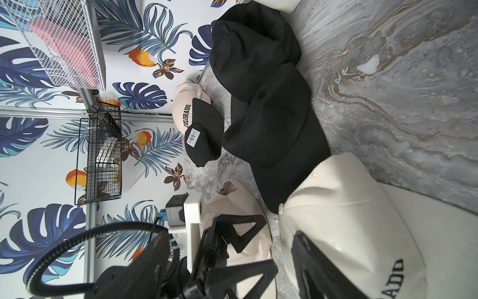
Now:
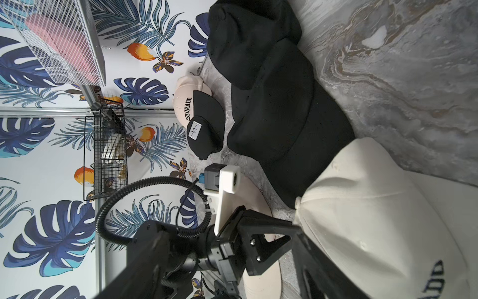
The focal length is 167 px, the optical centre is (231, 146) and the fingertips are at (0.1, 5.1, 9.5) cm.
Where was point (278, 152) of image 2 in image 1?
[269, 164]
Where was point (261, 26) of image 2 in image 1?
[264, 45]
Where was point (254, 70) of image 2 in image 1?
[255, 85]
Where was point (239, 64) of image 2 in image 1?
[241, 78]
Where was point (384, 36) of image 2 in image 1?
[377, 64]
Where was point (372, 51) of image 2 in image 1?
[366, 76]
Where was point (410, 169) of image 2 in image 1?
[400, 186]
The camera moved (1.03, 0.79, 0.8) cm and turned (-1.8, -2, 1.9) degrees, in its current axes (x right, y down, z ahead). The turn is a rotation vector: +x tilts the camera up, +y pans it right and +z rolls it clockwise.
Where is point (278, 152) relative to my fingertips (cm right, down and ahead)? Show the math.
Same point in image 1: (269, 164)
Lens distortion: small
With the camera's turn undone = (269, 164) rotated by (1.8, 2, -1.9) degrees = (276, 157)
Parallax in y = 157 - 152 = 5 px, too small to triangulate
Estimated depth: about 29.3 cm
Right of the camera = (x - centre x) * depth / focal length = (278 - 231) * 29.3 / 167 = 8.2 cm
Down from the camera = (y - centre y) * depth / focal length = (152 - 146) * 29.3 / 167 = 1.1 cm
From the fingertips = (right, down, depth) - fingertips = (8.2, 1.1, 29.3) - (0.1, 5.1, 9.5) = (8.1, -4.0, 19.8) cm
Between the fingers? no
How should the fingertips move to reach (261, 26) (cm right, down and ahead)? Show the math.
Same point in image 1: (264, 45)
Lens distortion: small, but non-square pixels can throw off triangulation
Estimated depth: about 24.2 cm
Right of the camera: about 4.4 cm
Down from the camera: about -16.1 cm
From the fingertips = (right, down, depth) - fingertips = (4.4, -16.1, 24.2) - (0.1, 5.1, 9.5) = (4.3, -21.2, 14.7) cm
Between the fingers? no
